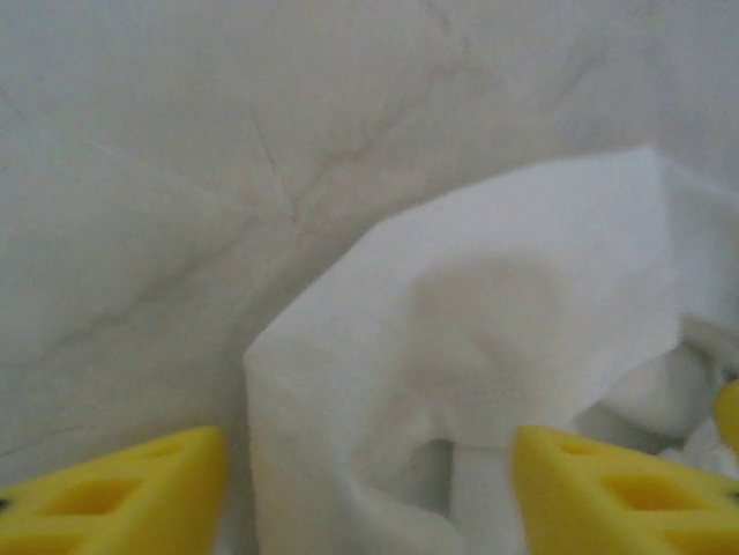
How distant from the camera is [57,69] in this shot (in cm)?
8.1

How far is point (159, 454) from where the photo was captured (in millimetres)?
78

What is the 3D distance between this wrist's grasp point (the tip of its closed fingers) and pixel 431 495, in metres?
0.030

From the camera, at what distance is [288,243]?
101 mm

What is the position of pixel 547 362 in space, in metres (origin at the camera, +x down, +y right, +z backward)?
(0.019, 0.043, -0.104)

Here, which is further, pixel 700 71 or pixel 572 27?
pixel 700 71

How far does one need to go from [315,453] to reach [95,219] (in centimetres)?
5.9

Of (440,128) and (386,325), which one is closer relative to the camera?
(386,325)

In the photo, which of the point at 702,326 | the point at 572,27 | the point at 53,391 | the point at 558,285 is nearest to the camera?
the point at 53,391

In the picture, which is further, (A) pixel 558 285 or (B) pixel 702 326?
(B) pixel 702 326

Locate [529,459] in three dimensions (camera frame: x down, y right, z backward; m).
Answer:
(0.033, 0.031, -0.084)

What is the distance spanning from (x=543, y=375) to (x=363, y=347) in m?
0.048

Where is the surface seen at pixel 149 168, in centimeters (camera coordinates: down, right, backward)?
(-2.2, -4.2, -8.8)

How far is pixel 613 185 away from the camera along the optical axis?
0.119 meters

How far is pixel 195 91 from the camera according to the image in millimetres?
91

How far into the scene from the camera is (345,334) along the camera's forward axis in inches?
3.26

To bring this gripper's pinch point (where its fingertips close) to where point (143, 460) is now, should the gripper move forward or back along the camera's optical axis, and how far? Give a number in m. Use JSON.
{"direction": "back", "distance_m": 0.018}

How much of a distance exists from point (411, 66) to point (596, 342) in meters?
0.082

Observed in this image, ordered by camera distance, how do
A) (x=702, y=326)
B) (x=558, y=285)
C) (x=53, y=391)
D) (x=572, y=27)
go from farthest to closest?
(x=702, y=326), (x=572, y=27), (x=558, y=285), (x=53, y=391)

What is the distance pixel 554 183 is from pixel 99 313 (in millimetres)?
104

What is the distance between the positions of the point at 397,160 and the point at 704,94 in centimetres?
14.7

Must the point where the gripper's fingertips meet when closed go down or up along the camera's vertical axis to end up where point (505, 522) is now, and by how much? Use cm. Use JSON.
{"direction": "down", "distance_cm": 2.3}

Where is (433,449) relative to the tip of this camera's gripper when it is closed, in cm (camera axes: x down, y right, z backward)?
(0.6, 1.6, -1.7)

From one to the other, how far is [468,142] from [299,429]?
87 millimetres

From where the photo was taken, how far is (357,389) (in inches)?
3.25

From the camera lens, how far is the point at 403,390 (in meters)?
0.098

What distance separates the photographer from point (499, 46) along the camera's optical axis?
0.128 metres
